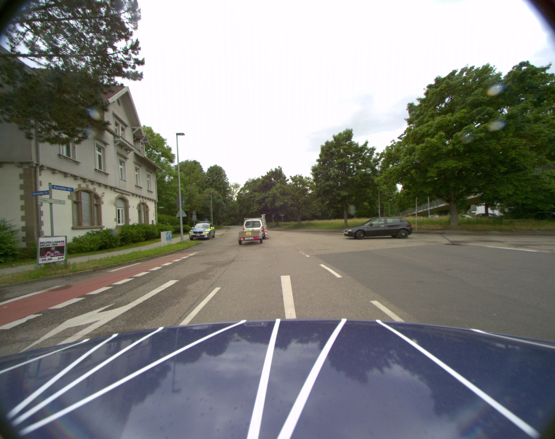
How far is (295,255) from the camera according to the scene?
882cm

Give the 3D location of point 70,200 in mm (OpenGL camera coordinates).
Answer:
(-12836, 1332, -12048)

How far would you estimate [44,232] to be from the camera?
33.8 ft

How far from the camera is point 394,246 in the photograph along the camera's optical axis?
10.2 metres

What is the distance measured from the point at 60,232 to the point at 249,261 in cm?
1183

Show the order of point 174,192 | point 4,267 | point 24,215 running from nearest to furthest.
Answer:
point 4,267 < point 24,215 < point 174,192

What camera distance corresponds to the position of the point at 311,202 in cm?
3329

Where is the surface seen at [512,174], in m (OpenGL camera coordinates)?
(19.30, 3.89, -16.10)

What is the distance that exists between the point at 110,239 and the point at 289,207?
26.7 m

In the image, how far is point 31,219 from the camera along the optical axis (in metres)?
9.71

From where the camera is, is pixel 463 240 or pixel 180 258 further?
pixel 463 240

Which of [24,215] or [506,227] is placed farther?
[506,227]

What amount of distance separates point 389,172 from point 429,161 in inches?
182

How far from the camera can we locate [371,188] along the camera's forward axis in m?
25.6

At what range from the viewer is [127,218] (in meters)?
18.6

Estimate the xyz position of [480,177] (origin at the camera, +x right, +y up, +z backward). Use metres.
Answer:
(17.38, 3.83, -16.78)

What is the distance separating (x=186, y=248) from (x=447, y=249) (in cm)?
1443

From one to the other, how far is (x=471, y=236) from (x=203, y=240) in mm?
22558

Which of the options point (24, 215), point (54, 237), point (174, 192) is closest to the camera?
point (24, 215)

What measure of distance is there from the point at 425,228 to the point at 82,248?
2704 centimetres

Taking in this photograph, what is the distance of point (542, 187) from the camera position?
13.7m

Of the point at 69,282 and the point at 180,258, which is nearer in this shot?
the point at 69,282

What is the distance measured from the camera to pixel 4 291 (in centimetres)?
542
